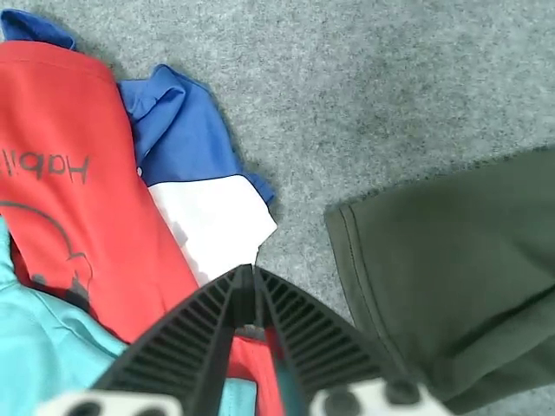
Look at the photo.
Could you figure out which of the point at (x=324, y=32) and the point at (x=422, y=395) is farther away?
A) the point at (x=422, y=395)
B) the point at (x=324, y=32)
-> B)
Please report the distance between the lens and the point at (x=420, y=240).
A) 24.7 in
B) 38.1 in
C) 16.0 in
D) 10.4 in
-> D)
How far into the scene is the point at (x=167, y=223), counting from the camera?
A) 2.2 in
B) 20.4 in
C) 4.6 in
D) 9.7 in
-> D)
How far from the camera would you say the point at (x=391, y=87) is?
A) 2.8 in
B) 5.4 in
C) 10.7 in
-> C)
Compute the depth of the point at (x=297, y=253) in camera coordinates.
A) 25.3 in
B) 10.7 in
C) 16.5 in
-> B)
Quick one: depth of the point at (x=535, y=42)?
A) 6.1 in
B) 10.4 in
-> B)
